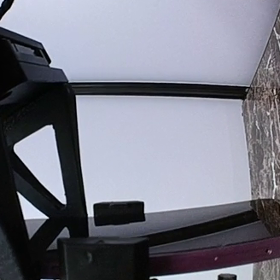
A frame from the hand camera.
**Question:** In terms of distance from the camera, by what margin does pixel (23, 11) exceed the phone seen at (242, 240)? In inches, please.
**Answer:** 20.7 inches

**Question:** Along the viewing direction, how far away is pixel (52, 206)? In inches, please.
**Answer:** 6.1 inches

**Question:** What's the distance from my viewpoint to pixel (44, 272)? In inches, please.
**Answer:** 3.4 inches

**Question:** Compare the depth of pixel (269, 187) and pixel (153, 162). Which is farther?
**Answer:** pixel (153, 162)

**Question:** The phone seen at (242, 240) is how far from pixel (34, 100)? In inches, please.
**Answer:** 4.7 inches

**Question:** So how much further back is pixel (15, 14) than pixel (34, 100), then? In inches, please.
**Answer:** 19.0 inches

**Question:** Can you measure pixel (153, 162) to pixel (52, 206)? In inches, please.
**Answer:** 24.6 inches

